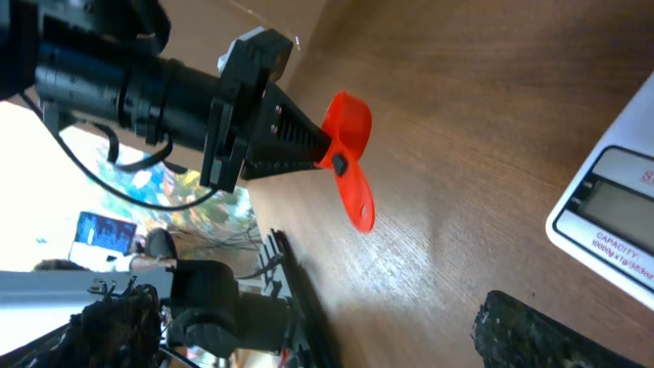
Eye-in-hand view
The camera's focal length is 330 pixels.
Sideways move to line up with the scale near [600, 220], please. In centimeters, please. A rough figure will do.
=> Right: 15 centimetres.
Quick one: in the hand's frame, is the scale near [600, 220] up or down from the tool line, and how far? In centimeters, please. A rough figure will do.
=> Down: 2 centimetres.
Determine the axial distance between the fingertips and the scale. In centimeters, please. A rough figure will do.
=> 8 centimetres.
